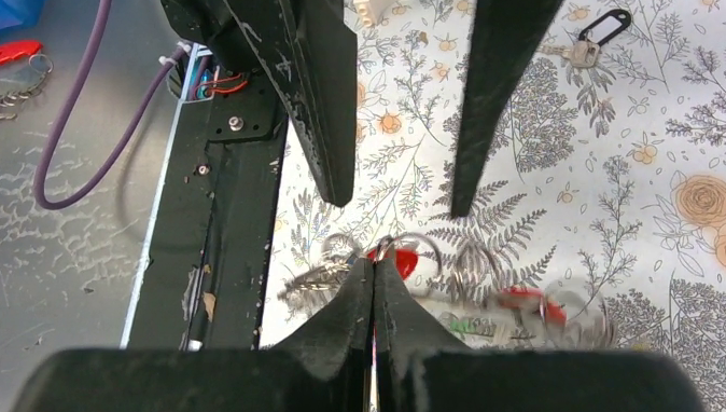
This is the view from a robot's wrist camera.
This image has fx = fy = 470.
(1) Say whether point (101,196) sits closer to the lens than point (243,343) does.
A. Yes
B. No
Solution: B
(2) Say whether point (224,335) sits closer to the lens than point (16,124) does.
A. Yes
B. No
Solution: A
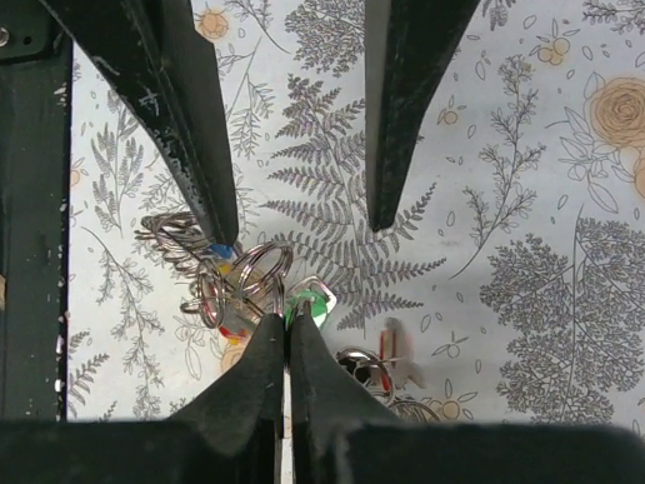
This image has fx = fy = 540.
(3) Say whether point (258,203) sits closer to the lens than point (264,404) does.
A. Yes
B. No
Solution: B
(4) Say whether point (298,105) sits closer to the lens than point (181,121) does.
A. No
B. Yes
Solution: A
